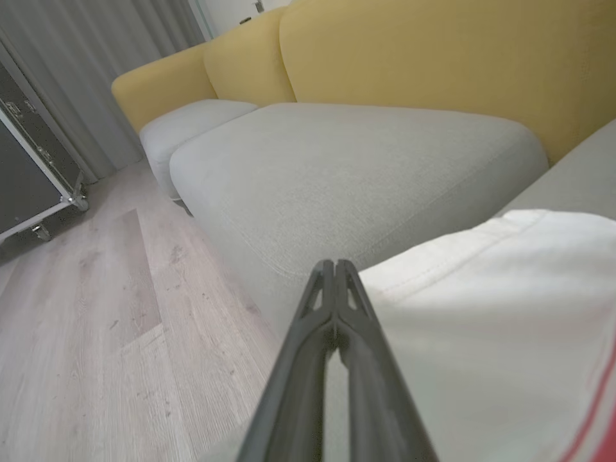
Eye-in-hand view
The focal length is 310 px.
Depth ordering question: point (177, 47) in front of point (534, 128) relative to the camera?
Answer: no
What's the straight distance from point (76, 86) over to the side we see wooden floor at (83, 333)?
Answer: 2.46 m
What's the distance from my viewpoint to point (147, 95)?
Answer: 2.17 m
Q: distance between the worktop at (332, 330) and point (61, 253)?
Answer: no worktop in this image
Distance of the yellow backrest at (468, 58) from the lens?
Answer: 0.63 m
